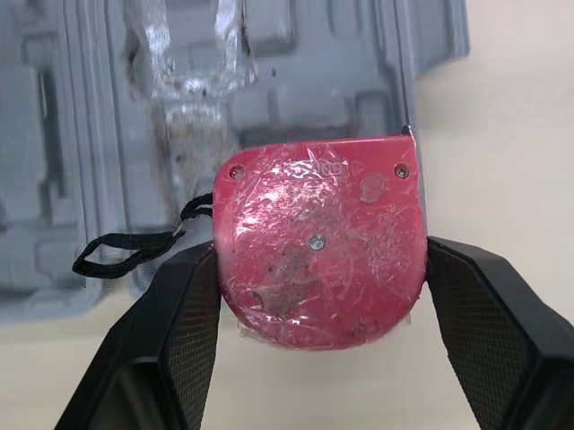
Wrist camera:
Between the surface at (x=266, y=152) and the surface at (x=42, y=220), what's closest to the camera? the surface at (x=266, y=152)
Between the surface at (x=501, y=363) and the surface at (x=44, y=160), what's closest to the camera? the surface at (x=501, y=363)
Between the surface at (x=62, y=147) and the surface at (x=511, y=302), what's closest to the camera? the surface at (x=511, y=302)
